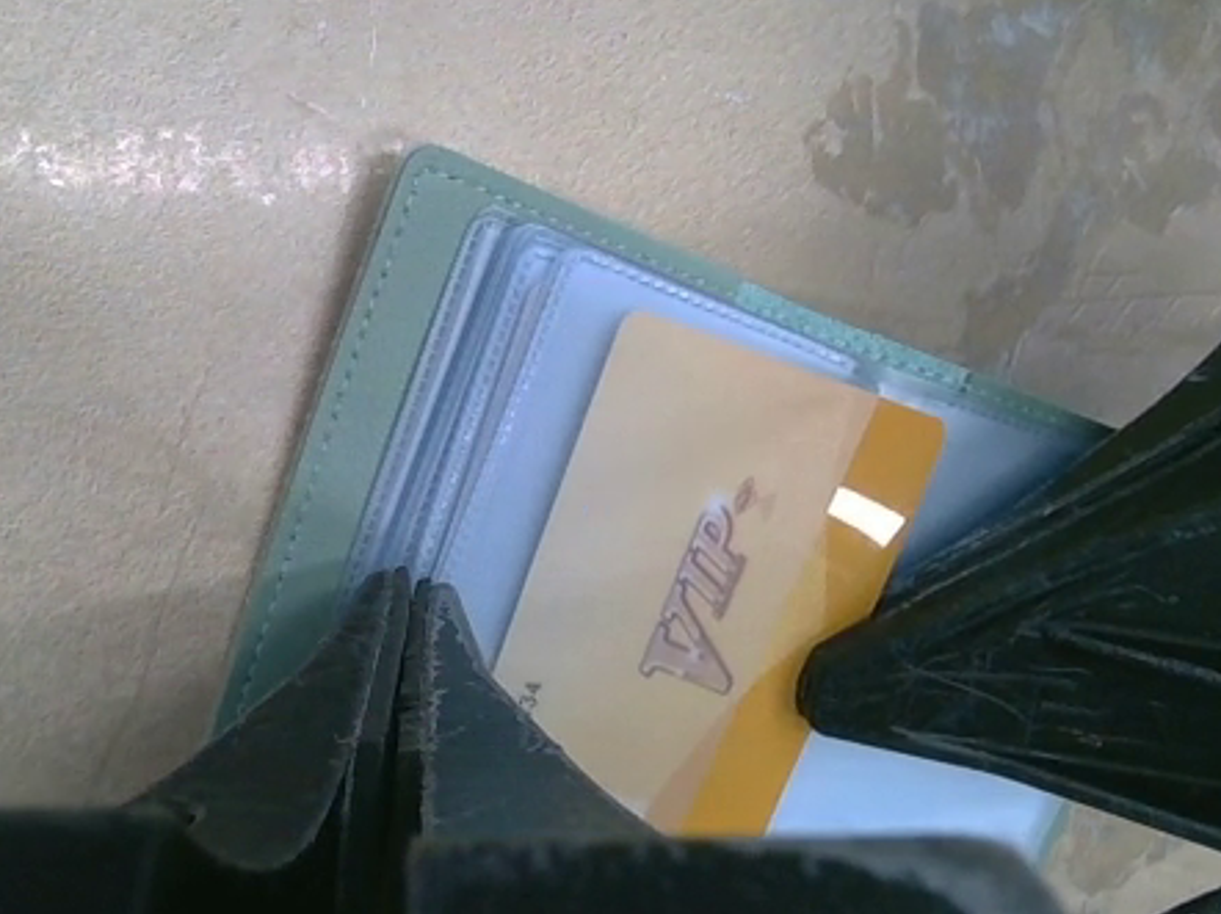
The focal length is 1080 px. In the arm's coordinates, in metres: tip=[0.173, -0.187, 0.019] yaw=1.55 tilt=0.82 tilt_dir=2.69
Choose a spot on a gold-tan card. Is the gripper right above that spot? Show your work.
Gold-tan card: at (741, 487)
Where the gripper would land: (379, 584)
Offset right in the image: about 0.052 m
Offset up in the image: about 0.014 m
Image right, in the arm's axes = (cos(yaw), sin(yaw)) = (cos(1.55), sin(1.55)) = (0.021, 1.000)
Image up, in the arm's axes = (-sin(yaw), cos(yaw)) = (-1.000, 0.021)
Move = offset right * image right + offset up * image up = 0.052 * (0.021, 1.000) + 0.014 * (-1.000, 0.021) = (-0.013, 0.052) m
Target = tip + move = (0.173, -0.187) + (-0.013, 0.052) = (0.160, -0.135) m
Distance to move = sqrt((-0.013)^2 + 0.052^2) = 0.054 m
Lined up (within 0.02 m)? 0.054 >= 0.02, so no
